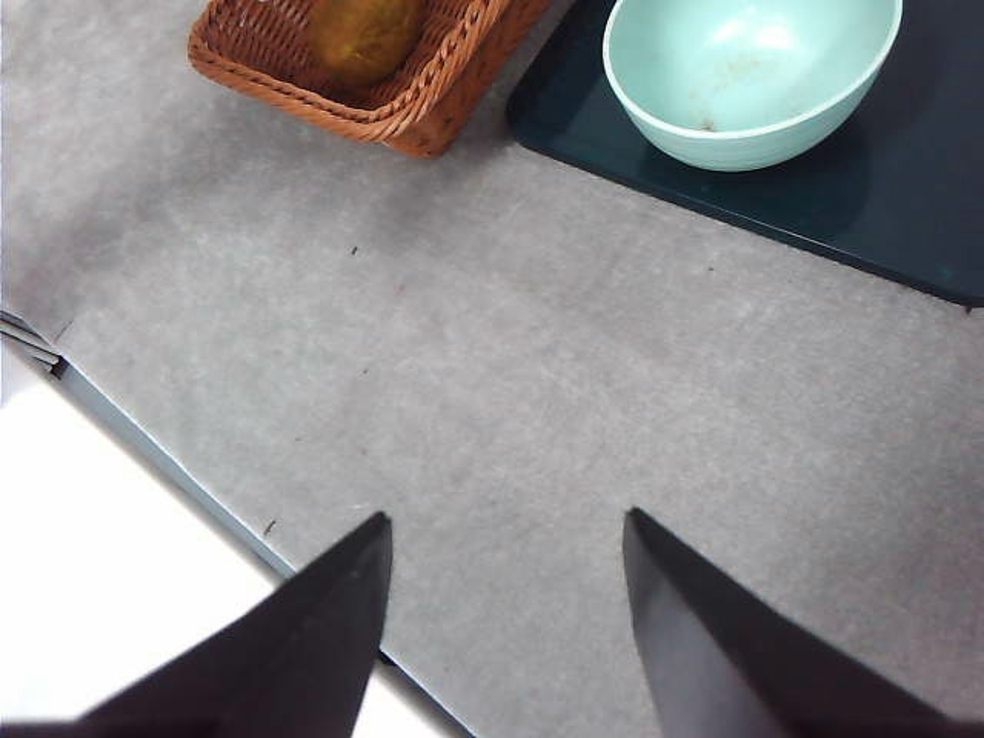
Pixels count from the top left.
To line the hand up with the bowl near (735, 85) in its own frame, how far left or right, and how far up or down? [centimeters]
11.6 centimeters to the right; 7.7 centimeters up.
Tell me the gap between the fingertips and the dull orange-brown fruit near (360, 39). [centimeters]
34.8 centimeters.
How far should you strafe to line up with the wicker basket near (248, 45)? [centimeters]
16.0 centimeters to the left.
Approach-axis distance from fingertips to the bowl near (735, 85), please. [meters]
0.273 meters.
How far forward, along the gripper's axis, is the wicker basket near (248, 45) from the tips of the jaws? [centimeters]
37.6 centimeters.
